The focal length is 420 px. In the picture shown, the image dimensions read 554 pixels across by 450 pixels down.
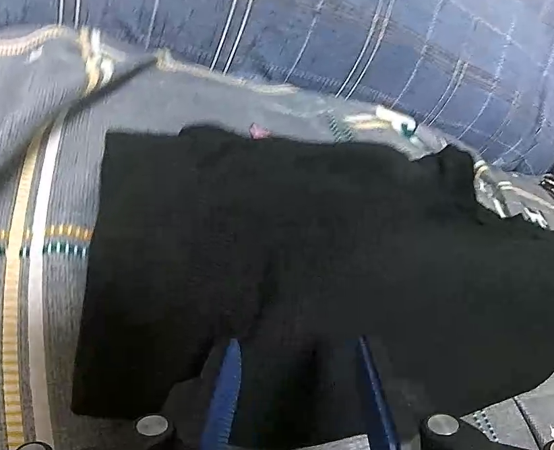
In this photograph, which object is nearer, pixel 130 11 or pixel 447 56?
pixel 130 11

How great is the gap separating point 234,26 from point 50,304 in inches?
11.77

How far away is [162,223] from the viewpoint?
0.164 metres

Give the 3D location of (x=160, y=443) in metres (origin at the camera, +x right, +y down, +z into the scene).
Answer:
(-0.023, 0.042, 0.070)

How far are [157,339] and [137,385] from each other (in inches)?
0.71

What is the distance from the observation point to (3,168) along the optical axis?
0.165m

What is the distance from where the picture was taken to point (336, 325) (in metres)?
0.174

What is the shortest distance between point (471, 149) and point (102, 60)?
1.774 feet

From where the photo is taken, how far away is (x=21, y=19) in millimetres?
262

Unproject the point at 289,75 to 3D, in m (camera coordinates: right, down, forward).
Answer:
(0.012, -0.154, 0.408)

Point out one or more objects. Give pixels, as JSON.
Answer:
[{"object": "black pants", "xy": [330, 269]}]

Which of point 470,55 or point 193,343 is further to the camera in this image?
point 470,55

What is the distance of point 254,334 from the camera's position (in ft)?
0.516

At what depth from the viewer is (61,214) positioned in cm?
17.0

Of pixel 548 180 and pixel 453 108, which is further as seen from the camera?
pixel 548 180

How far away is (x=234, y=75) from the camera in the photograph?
37.0 centimetres

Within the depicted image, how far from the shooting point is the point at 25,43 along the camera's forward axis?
23.8 centimetres

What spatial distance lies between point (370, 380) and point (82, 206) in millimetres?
150
